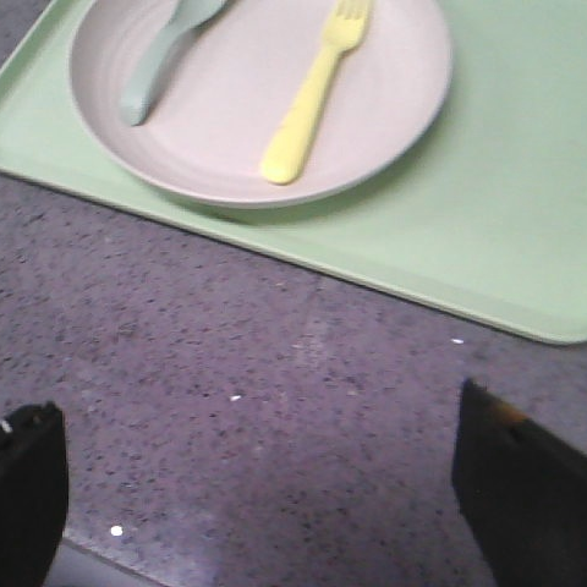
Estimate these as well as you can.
The side of the gripper that the tray near (x=499, y=225) is on is the right.
The straight-line distance between the gripper tips and the fork near (x=287, y=152) is 25.3 centimetres.
The planar move that aligns the end effector with the plate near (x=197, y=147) is 3.3 centimetres to the left and 1.8 centimetres up.
The approach-axis offset between the TCP and the tray near (x=499, y=225) is 21.4 centimetres.
In the pointing direction, the distance still to close between the jaws and the plate is 26.7 centimetres.
